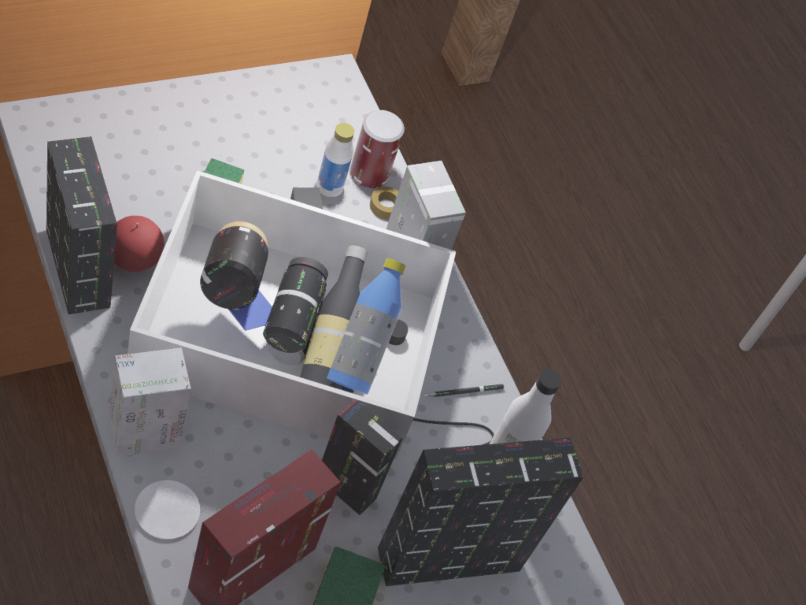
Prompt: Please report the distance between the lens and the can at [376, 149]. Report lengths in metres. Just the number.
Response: 2.18

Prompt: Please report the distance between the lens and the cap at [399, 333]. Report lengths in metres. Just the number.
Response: 2.07

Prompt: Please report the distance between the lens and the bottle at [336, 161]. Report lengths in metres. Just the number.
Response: 2.16

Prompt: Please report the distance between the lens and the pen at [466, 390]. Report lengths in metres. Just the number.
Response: 2.06

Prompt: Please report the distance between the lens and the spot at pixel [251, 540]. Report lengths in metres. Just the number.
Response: 1.65

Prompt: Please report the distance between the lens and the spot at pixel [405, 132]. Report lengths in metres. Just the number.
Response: 3.47

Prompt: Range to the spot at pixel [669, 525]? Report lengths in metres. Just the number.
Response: 2.98

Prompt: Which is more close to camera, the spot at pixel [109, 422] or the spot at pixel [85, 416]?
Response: spot at pixel [109, 422]

